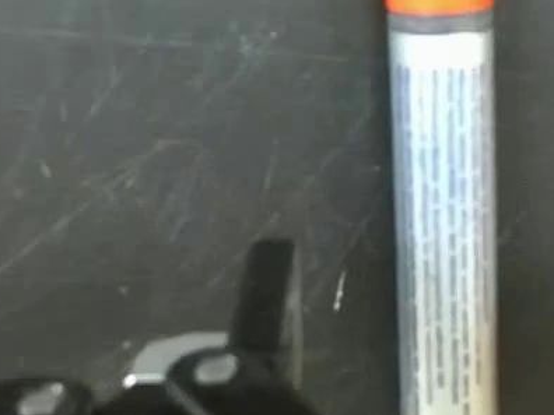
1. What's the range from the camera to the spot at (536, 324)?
20.5cm
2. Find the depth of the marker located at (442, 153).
17.6cm
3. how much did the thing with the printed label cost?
Can't tell from the photo.
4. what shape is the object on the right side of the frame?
It's a long, straight cylinder.
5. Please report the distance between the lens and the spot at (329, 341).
20.7cm
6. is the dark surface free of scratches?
No, it has a number of light scratches and scuffs.
